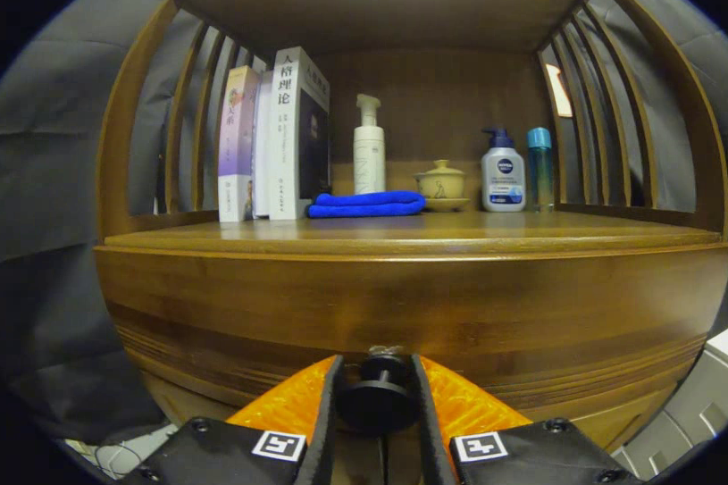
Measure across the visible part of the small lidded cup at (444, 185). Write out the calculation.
Physical size ≈ 6.7 cm
Endpoints: (418, 189), (465, 183)
Apparent size = √((465 − 418)² + (189 − 183)²) = 47 px
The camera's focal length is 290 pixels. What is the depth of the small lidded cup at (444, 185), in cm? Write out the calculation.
Distance from the camera = focal length × physical size / apparent size = 290 × 6.7 / 47 = 41.3 cm
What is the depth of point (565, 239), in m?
0.132
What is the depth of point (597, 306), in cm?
12.9
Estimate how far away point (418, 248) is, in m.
0.142
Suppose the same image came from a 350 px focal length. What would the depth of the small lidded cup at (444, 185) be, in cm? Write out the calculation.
Distance from the camera = focal length × physical size / apparent size = 350 × 6.7 / 47 = 49.9 cm
